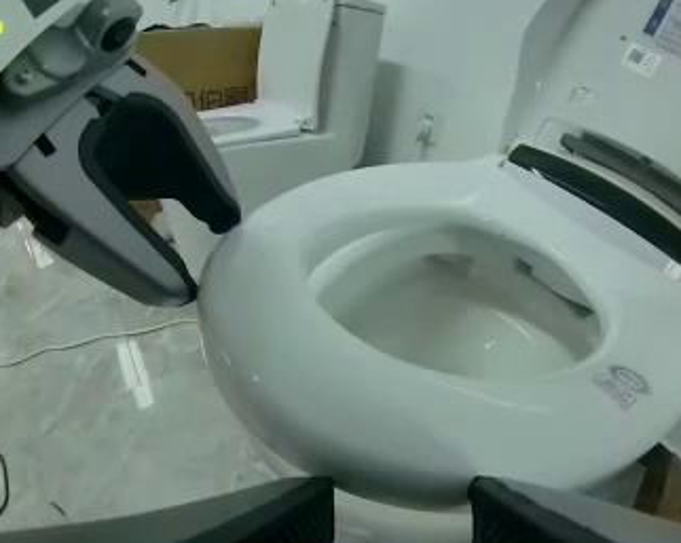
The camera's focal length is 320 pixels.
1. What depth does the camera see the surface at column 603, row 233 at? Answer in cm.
approximately 30.1 cm
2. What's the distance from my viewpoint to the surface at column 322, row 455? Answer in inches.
approximately 3.9 in
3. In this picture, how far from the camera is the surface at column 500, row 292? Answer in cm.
approximately 43.0 cm
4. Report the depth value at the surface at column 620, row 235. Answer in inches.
approximately 11.4 in
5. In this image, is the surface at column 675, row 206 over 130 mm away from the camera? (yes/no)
yes
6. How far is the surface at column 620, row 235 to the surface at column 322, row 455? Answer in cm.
approximately 39.7 cm
